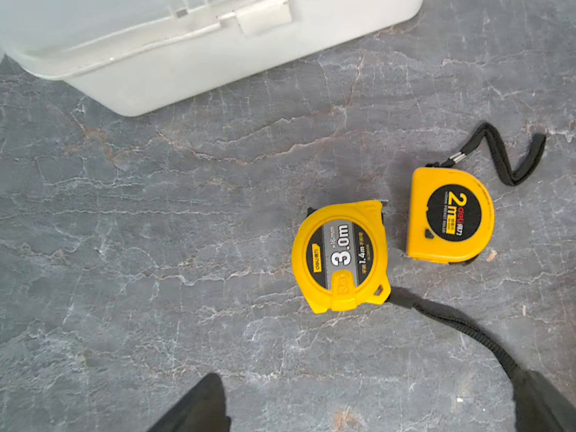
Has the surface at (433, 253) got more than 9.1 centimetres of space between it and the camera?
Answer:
yes
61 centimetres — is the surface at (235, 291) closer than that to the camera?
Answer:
yes
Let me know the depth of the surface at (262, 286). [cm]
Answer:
roughly 24.4 centimetres
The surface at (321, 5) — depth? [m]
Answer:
roughly 0.216 metres
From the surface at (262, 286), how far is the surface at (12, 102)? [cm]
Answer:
roughly 22.6 centimetres
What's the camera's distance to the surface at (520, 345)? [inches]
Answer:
roughly 8.0 inches
